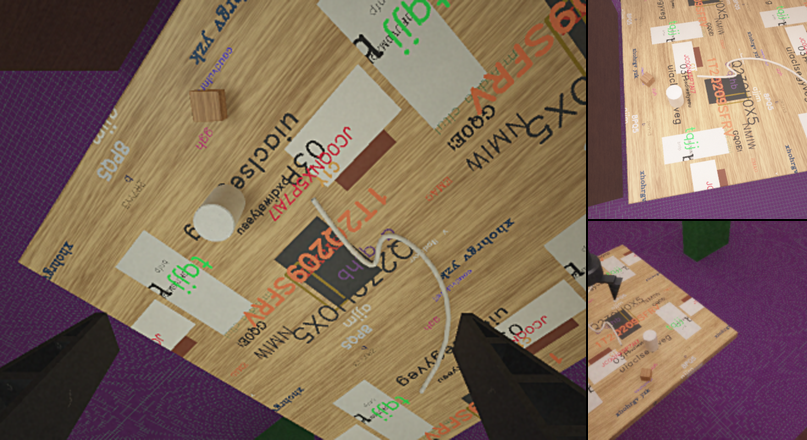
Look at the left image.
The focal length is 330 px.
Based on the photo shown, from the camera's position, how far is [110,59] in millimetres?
1079

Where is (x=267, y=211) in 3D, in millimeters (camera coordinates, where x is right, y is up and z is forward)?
(-29, 11, 408)

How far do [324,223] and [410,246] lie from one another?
0.368 feet

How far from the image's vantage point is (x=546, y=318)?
0.458 metres

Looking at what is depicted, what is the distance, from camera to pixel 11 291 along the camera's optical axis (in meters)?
1.584

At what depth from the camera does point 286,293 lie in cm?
45.7

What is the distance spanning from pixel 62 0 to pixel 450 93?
0.846 metres

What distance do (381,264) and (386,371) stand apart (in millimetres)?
194

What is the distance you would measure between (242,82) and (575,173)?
393mm

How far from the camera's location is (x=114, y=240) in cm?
43.3

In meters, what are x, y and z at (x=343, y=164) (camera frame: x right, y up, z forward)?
(0.059, 0.064, 0.380)

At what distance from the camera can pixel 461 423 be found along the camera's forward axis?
554mm

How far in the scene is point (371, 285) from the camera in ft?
1.464

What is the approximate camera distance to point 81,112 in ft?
4.067

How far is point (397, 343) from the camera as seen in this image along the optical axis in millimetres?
487

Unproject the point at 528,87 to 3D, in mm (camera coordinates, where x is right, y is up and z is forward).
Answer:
(249, 139, 337)
